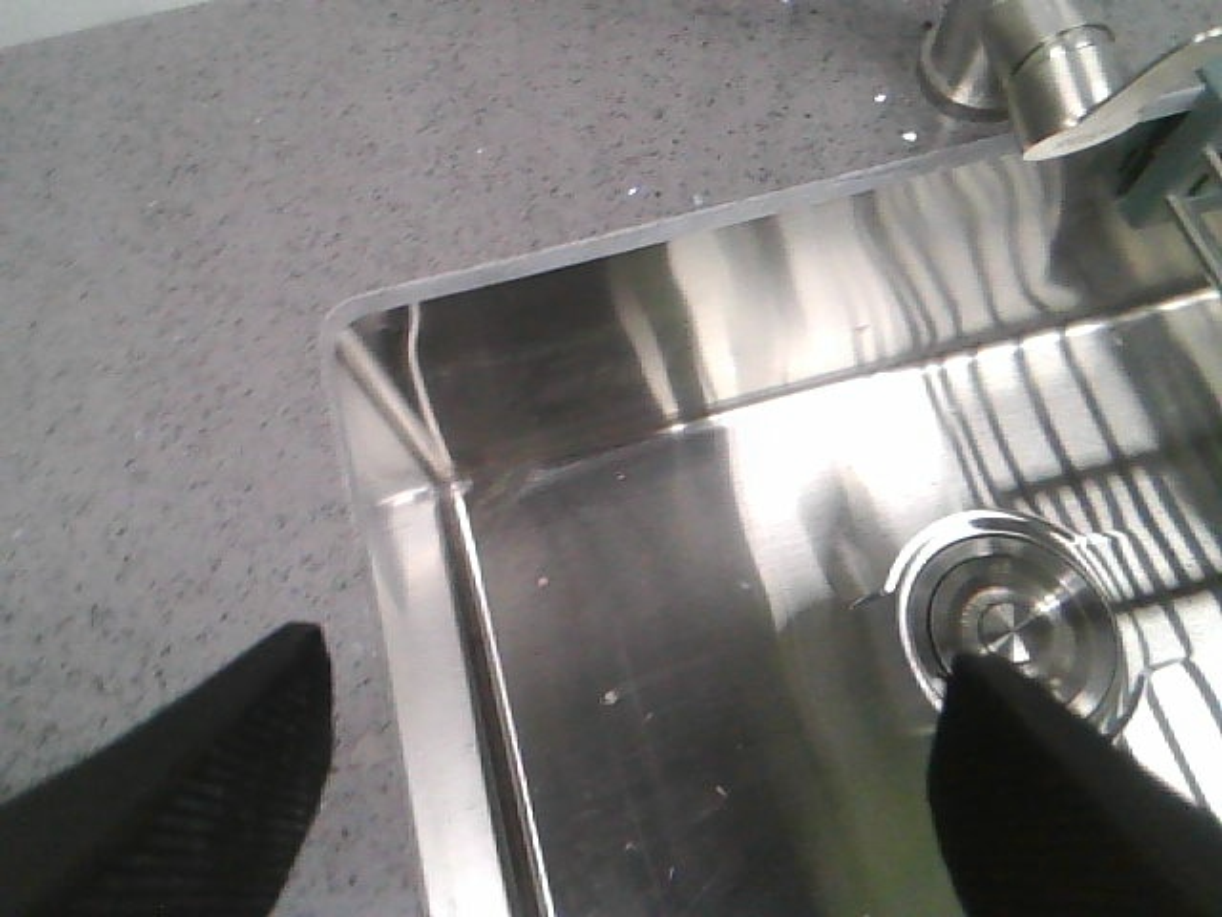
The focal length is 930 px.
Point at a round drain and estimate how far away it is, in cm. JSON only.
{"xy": [999, 583], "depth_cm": 50.6}
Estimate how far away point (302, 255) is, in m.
0.374
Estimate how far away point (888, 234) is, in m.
0.419
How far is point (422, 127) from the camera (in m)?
0.395
